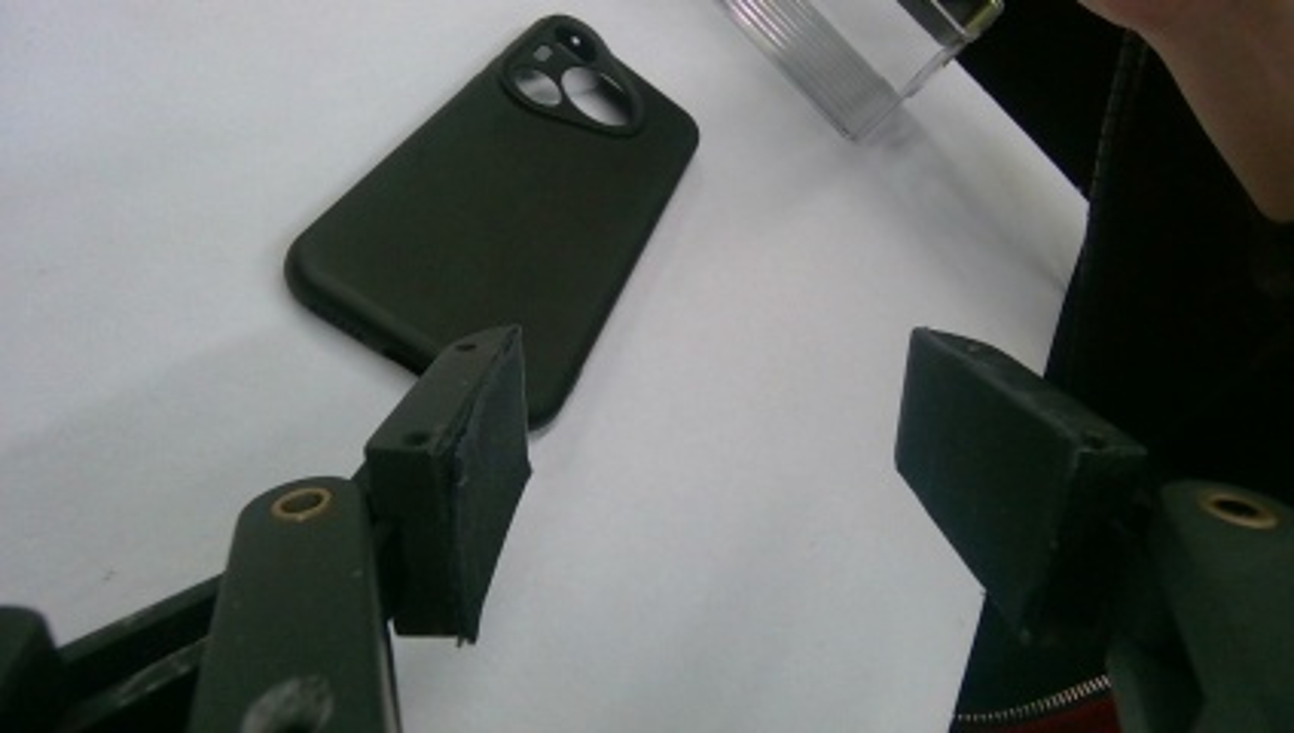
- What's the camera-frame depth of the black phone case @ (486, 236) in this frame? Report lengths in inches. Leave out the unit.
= 7.4
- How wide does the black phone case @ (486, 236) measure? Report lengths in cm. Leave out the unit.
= 7.5
